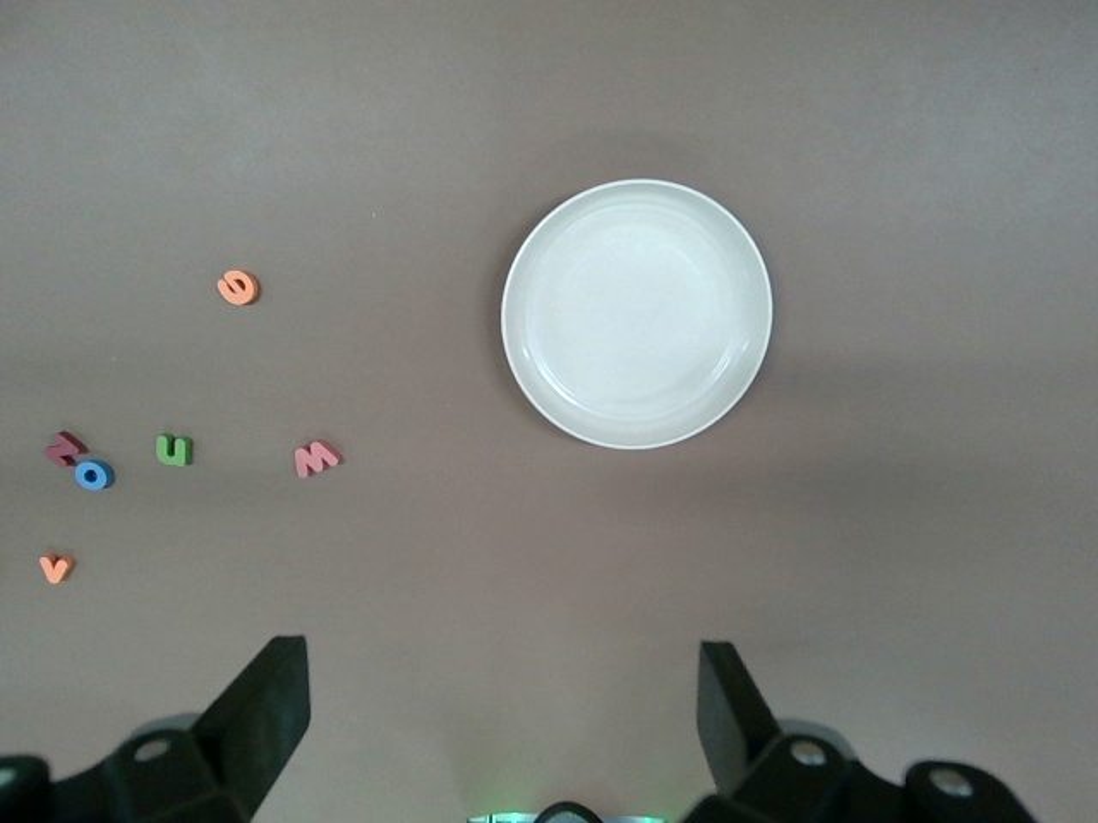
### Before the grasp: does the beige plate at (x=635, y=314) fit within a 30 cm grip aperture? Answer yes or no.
yes

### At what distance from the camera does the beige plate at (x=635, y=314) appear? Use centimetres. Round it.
50 cm

